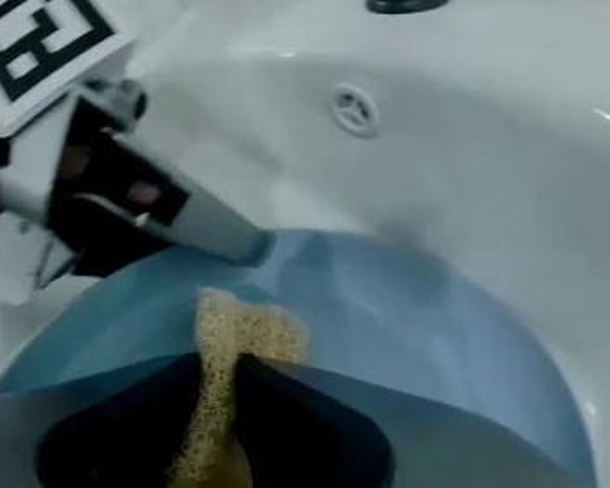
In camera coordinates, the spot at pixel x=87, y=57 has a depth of 6 cm.
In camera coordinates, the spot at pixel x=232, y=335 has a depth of 11 cm.
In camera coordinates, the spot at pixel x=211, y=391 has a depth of 10 cm.
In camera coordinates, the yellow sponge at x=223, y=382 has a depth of 10 cm.
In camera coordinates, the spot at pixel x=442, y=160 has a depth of 11 cm.
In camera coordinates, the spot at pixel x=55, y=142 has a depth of 6 cm.
